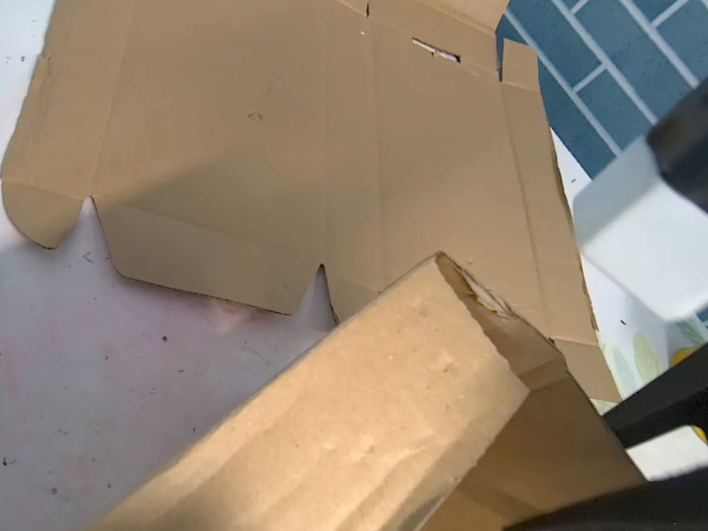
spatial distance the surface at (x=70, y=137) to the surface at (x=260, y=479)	0.26 m
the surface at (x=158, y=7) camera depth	0.37 m
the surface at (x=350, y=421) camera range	0.13 m
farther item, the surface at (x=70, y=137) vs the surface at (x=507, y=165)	The surface at (x=507, y=165)
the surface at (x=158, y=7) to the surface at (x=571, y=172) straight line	0.44 m
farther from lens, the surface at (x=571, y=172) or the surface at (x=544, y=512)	The surface at (x=571, y=172)
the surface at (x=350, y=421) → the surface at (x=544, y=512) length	0.10 m
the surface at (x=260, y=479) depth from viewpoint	0.11 m
